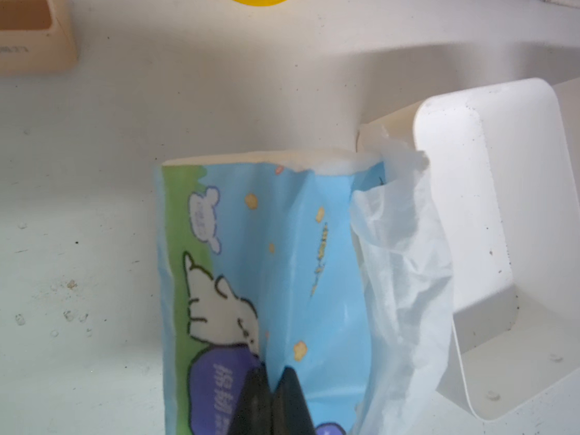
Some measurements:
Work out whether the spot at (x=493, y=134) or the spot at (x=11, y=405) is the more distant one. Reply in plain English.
The spot at (x=493, y=134) is the more distant one.
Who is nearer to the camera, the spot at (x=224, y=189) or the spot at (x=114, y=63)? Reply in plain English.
The spot at (x=224, y=189) is nearer the lens.
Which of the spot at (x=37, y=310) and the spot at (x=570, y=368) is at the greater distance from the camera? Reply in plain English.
The spot at (x=570, y=368), by depth.
